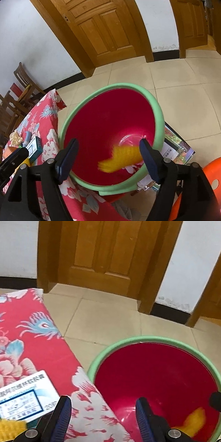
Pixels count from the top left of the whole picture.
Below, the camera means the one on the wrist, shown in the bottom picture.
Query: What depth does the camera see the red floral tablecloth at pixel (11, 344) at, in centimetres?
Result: Roughly 22.6 cm.
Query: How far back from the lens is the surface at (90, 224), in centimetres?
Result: Roughly 120.1 cm.
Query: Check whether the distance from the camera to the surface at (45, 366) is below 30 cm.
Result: Yes.
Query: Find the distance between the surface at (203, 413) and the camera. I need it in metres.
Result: Roughly 0.271 m.
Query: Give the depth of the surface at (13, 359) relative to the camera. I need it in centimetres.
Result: Roughly 20.6 cm.
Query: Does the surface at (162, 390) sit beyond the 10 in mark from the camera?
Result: Yes.
